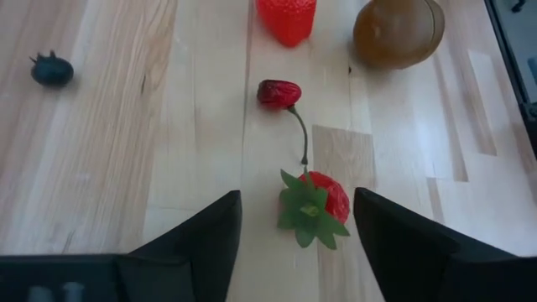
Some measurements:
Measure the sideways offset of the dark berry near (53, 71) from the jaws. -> 107mm to the left
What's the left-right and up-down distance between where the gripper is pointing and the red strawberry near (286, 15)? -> 1mm to the left / 78mm up
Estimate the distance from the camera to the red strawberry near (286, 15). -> about 164mm
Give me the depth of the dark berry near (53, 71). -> about 119mm
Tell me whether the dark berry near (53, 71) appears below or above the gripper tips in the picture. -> above
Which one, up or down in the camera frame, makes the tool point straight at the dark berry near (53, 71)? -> up
